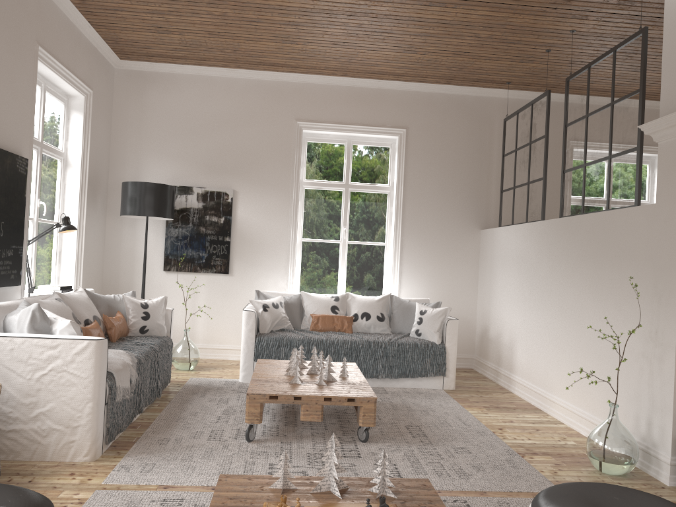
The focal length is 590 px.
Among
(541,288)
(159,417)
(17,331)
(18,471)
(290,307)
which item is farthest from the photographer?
(290,307)

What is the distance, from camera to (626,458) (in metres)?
3.16

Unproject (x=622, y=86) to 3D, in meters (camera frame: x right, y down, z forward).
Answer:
(1.95, -1.15, 4.02)

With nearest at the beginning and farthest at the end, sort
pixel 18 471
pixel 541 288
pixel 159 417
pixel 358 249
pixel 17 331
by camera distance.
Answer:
pixel 18 471
pixel 17 331
pixel 159 417
pixel 541 288
pixel 358 249

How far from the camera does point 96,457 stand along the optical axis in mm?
3068

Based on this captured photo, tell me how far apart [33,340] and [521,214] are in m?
4.35

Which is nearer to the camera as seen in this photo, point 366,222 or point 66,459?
point 66,459

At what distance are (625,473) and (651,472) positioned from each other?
18 centimetres

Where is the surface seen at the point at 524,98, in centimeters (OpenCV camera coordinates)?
(208, -174, 653)

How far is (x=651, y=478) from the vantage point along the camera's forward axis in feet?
10.5

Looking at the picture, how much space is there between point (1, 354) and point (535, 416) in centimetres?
363

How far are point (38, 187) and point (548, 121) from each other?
4415mm

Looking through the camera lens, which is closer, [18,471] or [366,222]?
[18,471]

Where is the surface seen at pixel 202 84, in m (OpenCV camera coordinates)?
(-1.44, -1.80, 6.26)

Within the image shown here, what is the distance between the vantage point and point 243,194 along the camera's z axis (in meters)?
6.28

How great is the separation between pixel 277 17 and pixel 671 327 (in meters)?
3.69

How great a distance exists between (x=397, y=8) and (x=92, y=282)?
3.85 m

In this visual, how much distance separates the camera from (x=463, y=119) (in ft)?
21.3

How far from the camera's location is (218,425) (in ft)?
12.4

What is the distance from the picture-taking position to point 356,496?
2.01 meters

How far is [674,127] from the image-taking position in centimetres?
321

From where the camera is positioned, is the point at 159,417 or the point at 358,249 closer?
the point at 159,417

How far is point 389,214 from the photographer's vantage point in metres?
6.58
